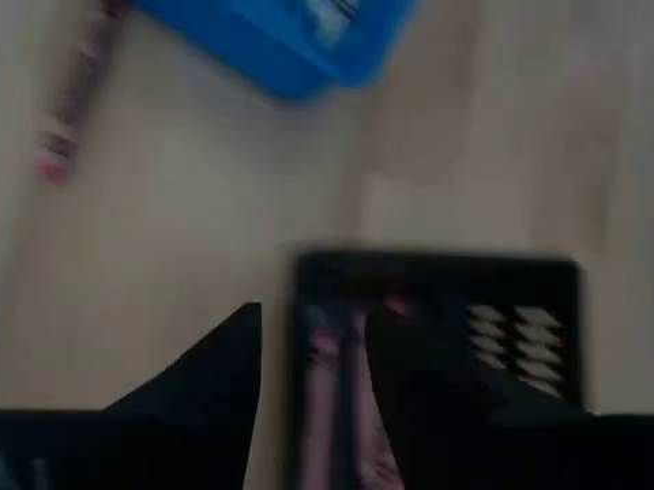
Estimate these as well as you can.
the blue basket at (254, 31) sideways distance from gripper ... left by 2 centimeters
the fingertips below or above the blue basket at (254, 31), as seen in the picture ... below
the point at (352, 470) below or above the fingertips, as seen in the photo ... below
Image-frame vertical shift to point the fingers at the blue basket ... up
